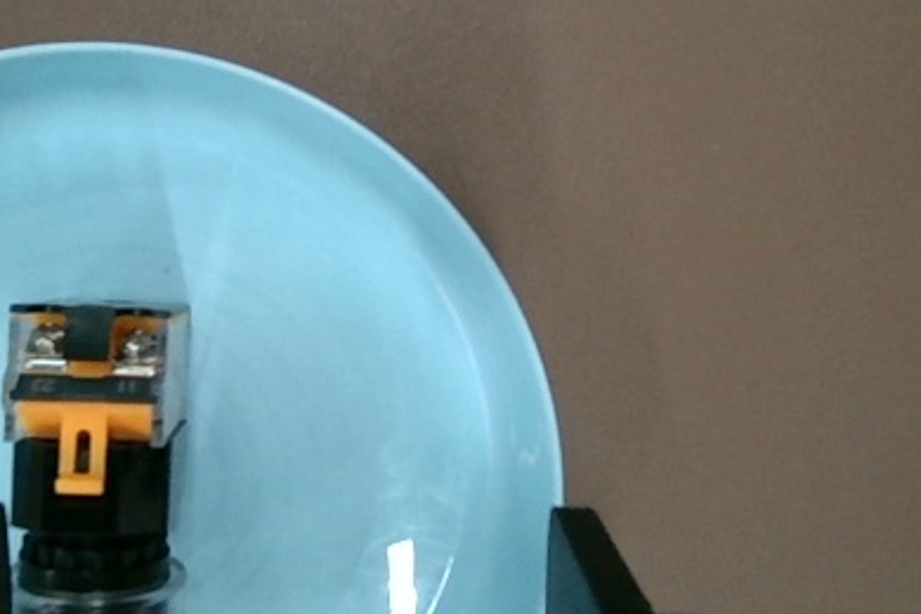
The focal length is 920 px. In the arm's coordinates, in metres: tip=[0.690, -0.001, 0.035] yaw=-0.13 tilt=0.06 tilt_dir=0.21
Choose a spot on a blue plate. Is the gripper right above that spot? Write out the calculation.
Blue plate: at (371, 466)
Where the gripper would land: (279, 488)
Offset right in the picture ≈ 0.021 m
Offset up in the picture ≈ 0.005 m
Picture right, in the arm's axes = (cos(yaw), sin(yaw)) = (cos(-0.13), sin(-0.13)) = (0.992, -0.130)
Picture up, in the arm's axes = (-sin(yaw), cos(yaw)) = (0.130, 0.992)
Move = offset right × picture right + offset up × picture up = 0.021 × (0.992, -0.130) + 0.005 × (0.130, 0.992) = (0.021, 0.002) m
New position = tip + move = (0.690, -0.001) + (0.021, 0.002) = (0.711, 0.001) m
Length of the move = √(0.021² + 0.002²) = 0.021 m
Lined up (within 0.02 m)? 0.021 ≥ 0.02, so no
